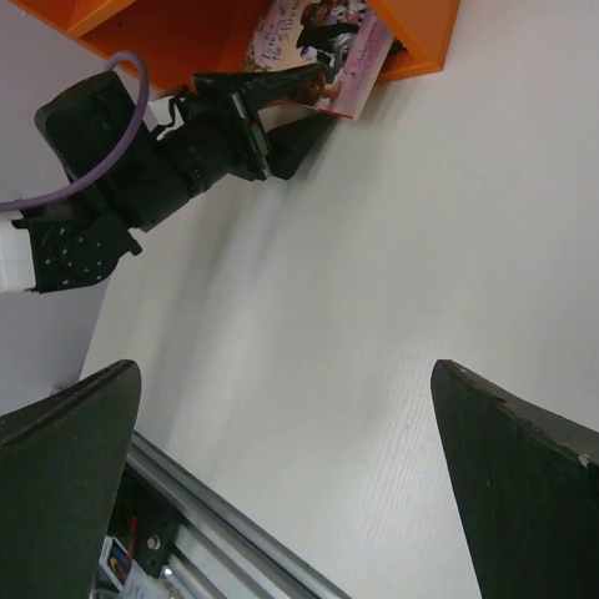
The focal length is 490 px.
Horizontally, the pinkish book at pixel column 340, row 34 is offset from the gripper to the right.
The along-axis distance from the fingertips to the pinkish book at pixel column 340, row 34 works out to 14.8 in.
